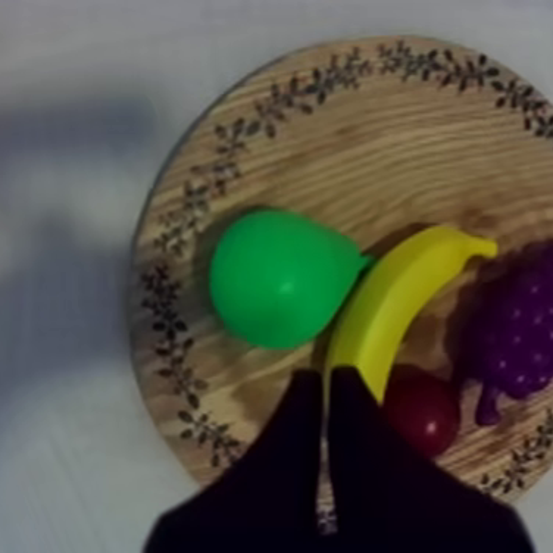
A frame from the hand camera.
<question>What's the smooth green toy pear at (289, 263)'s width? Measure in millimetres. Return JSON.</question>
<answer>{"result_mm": 67}</answer>
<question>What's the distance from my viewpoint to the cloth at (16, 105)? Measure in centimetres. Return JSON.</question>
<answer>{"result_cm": 28.3}</answer>
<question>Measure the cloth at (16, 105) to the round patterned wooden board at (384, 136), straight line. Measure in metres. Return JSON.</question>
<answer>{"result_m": 0.218}</answer>
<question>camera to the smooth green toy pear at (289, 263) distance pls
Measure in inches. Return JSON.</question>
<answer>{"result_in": 10.6}</answer>
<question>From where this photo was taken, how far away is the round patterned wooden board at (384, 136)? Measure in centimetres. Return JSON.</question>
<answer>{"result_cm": 33.0}</answer>
